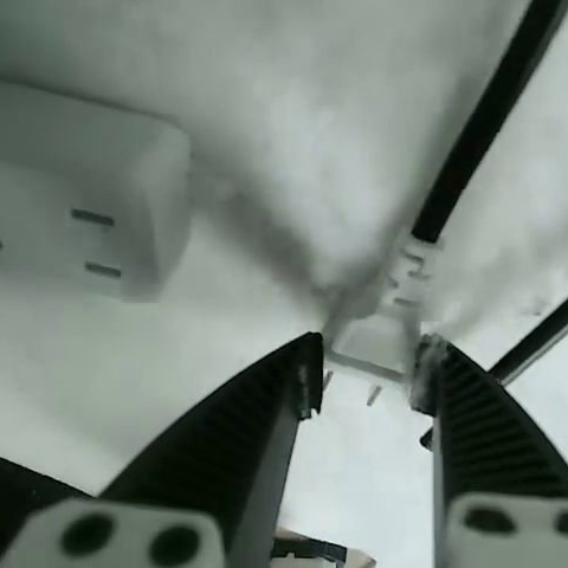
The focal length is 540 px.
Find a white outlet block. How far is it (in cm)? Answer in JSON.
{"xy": [65, 200], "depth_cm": 9.1}
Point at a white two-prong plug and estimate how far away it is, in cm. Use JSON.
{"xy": [381, 334], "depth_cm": 12.2}
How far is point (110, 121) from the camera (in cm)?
9.7
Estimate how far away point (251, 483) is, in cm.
8.6
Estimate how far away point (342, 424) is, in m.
0.17
